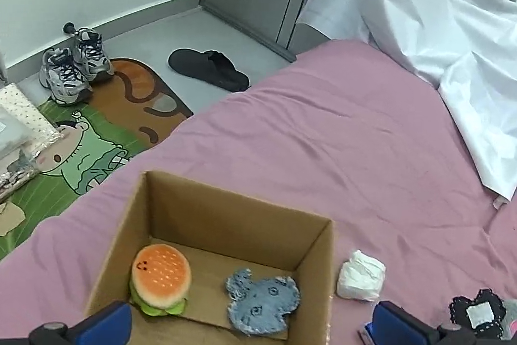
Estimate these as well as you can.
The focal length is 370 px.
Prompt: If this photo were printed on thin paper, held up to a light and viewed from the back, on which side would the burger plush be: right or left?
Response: right

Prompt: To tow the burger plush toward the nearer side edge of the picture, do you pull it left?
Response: yes

